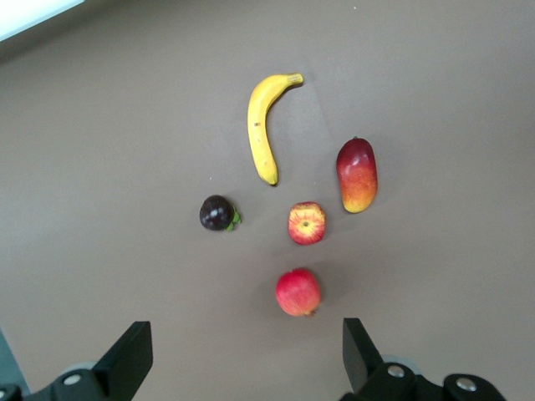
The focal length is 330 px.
Q1. How much farther forward along the gripper's axis is the pomegranate than the fingertips? (Unit: inches) Format: JSON
A1. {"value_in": 14}

Q2. What's the sideways correction so the jaws line up with the pomegranate? (Unit: inches) Format: JSON Use signs: + is left.
A2. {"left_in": -2}

Q3. distance camera the apple at <307, 215>
(Unit: inches) Format: JSON
A3. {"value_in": 21}

Q4. Straight-line distance, gripper fingertips to the banana? (Unit: inches) Format: JSON
A4. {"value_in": 18}

Q5. Which direction, left or right, aligns the end effector with the apple at <307, 215>? Format: JSON
A5. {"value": "right"}

Q6. Looking through the wrist camera, do I go up or down to face the apple at <307, 215> head-on? Format: JSON
A6. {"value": "up"}

